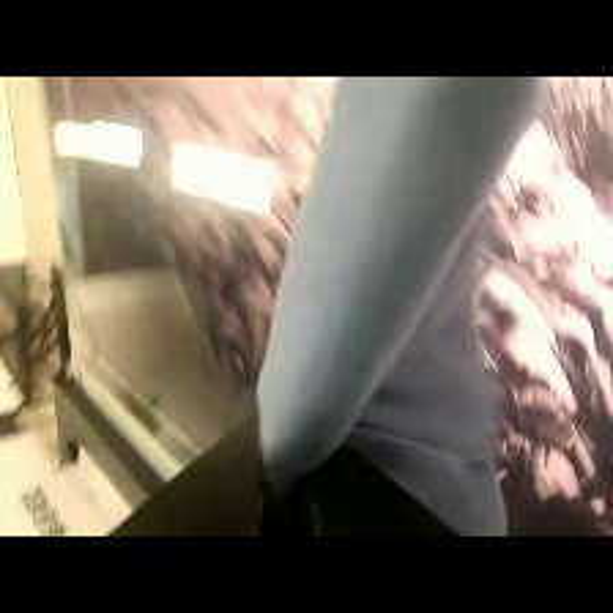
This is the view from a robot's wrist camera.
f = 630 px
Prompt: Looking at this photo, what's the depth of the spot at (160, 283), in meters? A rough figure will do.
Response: 0.73 meters

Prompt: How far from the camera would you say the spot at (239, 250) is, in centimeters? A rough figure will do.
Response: 58 centimeters

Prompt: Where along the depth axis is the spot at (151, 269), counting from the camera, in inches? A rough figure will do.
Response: 29 inches

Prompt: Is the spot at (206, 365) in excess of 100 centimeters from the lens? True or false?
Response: false

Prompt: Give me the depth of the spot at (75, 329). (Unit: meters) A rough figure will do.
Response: 1.02 meters

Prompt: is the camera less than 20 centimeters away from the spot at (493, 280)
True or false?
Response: false

